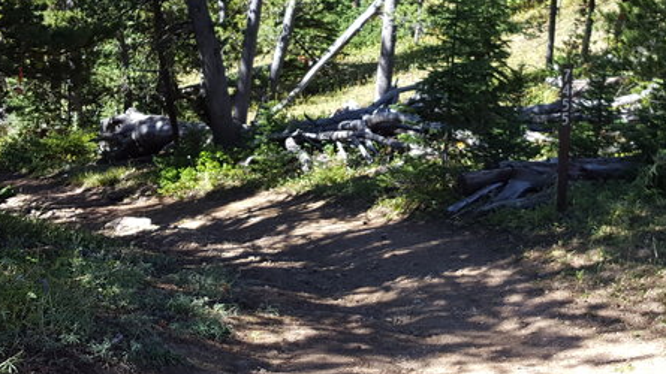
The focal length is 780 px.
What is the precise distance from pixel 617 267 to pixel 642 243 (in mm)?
584

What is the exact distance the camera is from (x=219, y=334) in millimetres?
6608

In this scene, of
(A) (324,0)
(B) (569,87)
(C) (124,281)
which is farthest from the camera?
(A) (324,0)

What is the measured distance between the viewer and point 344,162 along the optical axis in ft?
47.2

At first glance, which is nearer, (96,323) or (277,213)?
(96,323)

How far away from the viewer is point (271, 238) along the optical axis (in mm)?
11785

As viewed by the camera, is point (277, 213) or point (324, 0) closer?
point (277, 213)

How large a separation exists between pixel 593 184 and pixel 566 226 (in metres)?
1.22

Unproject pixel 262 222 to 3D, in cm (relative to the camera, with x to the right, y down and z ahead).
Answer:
(-112, 56, 1277)

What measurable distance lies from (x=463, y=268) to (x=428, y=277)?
42 cm

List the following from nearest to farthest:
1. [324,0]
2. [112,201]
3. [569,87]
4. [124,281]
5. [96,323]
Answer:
[96,323] < [124,281] < [569,87] < [112,201] < [324,0]

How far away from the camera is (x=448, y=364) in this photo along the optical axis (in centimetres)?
664

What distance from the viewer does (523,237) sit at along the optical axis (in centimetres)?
944

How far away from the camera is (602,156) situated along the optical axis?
10802 millimetres

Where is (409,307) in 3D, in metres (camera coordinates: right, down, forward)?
(0.80, 1.25, 8.17)

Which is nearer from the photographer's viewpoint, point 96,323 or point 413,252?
point 96,323

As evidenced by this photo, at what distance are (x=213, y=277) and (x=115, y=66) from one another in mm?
15048

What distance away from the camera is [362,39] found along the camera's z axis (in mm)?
37158

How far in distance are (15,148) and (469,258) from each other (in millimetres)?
17707

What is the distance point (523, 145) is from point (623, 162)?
1509 mm

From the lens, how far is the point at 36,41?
10.5 metres

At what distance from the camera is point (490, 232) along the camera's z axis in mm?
9952

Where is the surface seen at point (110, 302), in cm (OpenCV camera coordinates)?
(-180, 93, 655)
